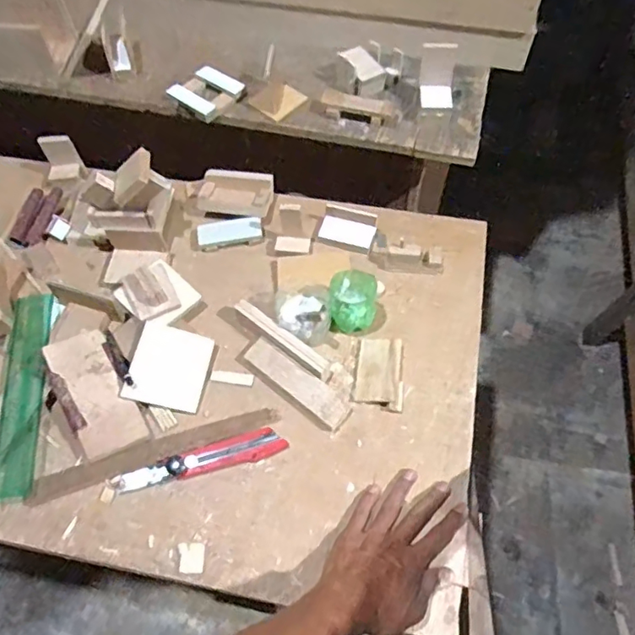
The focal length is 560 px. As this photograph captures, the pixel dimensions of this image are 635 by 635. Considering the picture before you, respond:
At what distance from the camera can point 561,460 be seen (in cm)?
138.3

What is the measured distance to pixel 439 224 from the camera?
0.760 metres

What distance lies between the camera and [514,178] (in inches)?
63.99

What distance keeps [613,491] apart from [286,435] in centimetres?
105.5

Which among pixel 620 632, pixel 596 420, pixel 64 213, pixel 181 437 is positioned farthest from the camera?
pixel 596 420

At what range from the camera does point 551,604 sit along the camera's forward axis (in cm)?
124.8

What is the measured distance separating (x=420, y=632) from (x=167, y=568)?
25.8 cm

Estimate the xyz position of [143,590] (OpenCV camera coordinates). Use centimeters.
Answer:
(-39.2, 61.7, 126.7)

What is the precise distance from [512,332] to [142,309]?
3.773 ft

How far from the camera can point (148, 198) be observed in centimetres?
70.2

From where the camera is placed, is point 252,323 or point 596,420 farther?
point 596,420

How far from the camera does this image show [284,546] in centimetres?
57.7

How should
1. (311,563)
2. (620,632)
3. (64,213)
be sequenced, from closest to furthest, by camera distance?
(311,563), (64,213), (620,632)

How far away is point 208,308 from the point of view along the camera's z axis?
72.7cm

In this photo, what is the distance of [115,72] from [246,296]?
0.474 meters

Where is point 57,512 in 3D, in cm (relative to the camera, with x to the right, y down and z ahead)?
(-27.6, 20.7, 59.6)

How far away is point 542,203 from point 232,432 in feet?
4.467

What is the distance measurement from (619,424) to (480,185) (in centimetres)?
74.3

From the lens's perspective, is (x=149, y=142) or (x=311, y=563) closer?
(x=311, y=563)

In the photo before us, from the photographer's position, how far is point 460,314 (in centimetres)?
71.5

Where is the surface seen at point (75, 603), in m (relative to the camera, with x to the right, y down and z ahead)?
(-0.537, 0.635, 1.246)

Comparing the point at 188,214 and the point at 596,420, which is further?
the point at 596,420

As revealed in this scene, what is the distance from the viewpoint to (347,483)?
610mm
